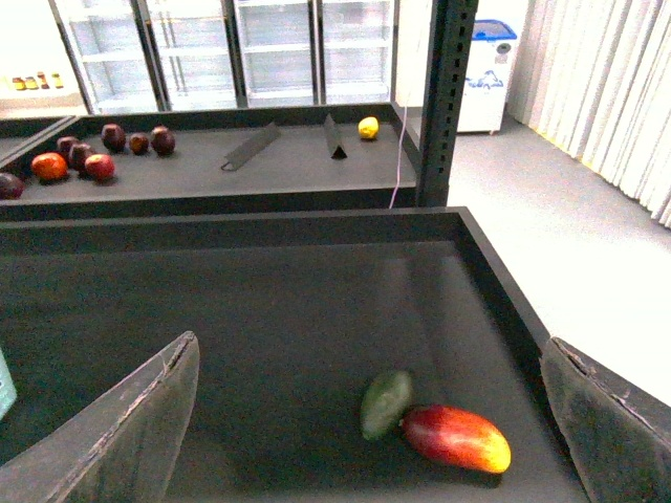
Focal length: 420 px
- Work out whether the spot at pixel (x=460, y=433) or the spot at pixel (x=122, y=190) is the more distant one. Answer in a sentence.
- The more distant is the spot at pixel (x=122, y=190).
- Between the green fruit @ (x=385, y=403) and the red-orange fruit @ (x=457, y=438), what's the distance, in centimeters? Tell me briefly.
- Estimated: 8.8 centimetres.
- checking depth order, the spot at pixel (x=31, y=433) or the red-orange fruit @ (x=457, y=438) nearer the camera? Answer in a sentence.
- The red-orange fruit @ (x=457, y=438) is the nearer one.
